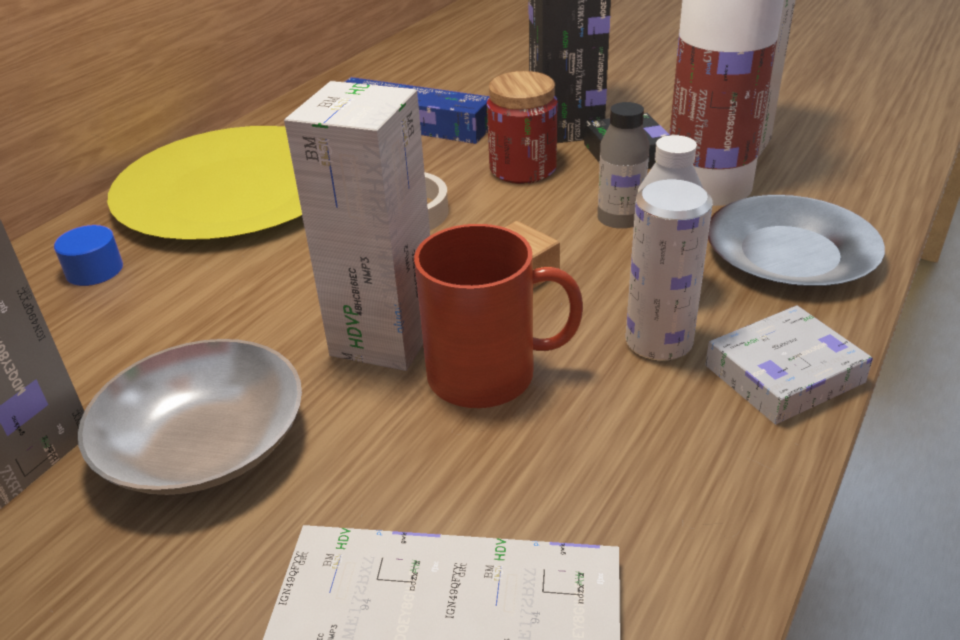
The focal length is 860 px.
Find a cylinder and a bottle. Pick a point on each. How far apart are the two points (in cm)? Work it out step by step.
Cylinder: at (88, 255), depth ~ 77.0 cm
Bottle: at (622, 165), depth ~ 78.7 cm
Gap across the image ~ 48.8 cm
Depth gap = 78.7 - 77.0 = 1.7 cm
Distance = sqrt(gap across the image**2 + depth gap**2) = sqrt(48.8**2 + 1.7**2) = 48.8 cm
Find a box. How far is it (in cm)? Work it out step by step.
Pixel: (363, 216)
Opposite edges: (348, 83), (374, 364)
Size in pixels = sqrt((374 - 348)**2 + (364 - 83)**2) = 282 px
Actual size ~ 21.3 cm
Distance from the camera = focal length * actual size / size in pixels = 860 * 21.3 / 282 = 65.0 cm
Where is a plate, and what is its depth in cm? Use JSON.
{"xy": [210, 185], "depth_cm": 92.5}
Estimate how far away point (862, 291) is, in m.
0.730
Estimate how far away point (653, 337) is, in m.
0.652
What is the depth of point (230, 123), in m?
1.062
